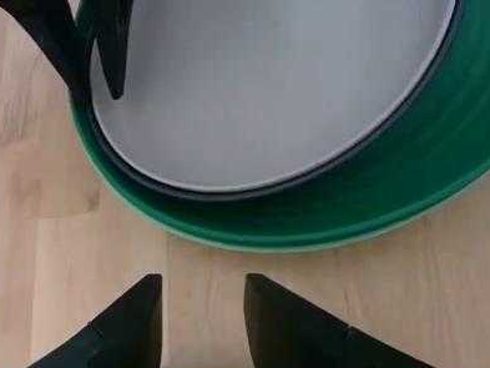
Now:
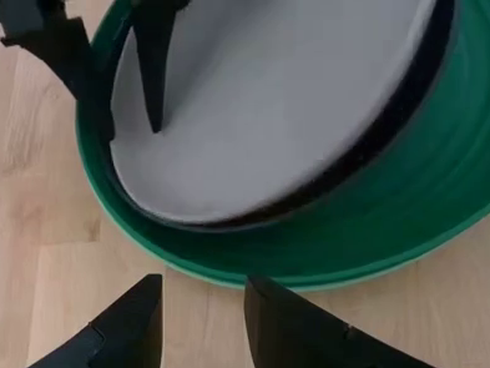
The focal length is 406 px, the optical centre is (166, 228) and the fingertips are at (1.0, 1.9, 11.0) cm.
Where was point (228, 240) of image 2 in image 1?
[229, 201]
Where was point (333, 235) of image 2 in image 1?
[339, 189]
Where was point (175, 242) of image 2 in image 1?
[175, 208]
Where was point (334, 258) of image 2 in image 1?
[341, 212]
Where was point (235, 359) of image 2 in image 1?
[239, 323]
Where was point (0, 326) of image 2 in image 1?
[3, 302]
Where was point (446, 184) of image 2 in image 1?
[456, 129]
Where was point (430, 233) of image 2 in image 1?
[440, 184]
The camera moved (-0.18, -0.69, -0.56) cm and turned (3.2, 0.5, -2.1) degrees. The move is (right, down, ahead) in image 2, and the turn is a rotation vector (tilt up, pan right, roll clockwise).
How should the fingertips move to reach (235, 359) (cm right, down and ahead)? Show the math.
Same point in image 1: (239, 323)
Lens distortion: small
Without the rotation = (239, 323) rotated by (-3.2, -0.5, 2.1) degrees = (232, 350)
Disparity in y = 350 − 359 = -9 px, too small to triangulate
Depth by eye ≈ 22.3 cm
Right of the camera = (x − centre x) × depth ÷ focal length = (235 − 166) × 22.3 ÷ 406 = 3.8 cm
Down from the camera = (y − centre y) × depth ÷ focal length = (359 − 228) × 22.3 ÷ 406 = 7.2 cm
From the fingertips = (right, down, depth) − fingertips = (3.8, 7.2, 22.3) − (1.0, 1.9, 11.0) = (2.8, 5.3, 11.3) cm
Would the fingertips close on that exact spot? no
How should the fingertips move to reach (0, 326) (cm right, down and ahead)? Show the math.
Same point in image 1: (3, 302)
Lens distortion: small
Without the rotation = (3, 302) rotated by (-3.2, -0.5, 2.1) degrees = (-6, 320)
Disparity in x = -6 − 0 = -6 px, too small to triangulate
Depth by eye ≈ 27.6 cm
Right of the camera = (x − centre x) × depth ÷ focal length = (0 − 166) × 27.6 ÷ 406 = -11.3 cm
Down from the camera = (y − centre y) × depth ÷ focal length = (326 − 228) × 27.6 ÷ 406 = 6.7 cm
From the fingertips = (right, down, depth) − fingertips = (-11.3, 6.7, 27.6) − (1.0, 1.9, 11.0) = (-12.3, 4.8, 16.6) cm
Would the fingertips close on that exact spot? no
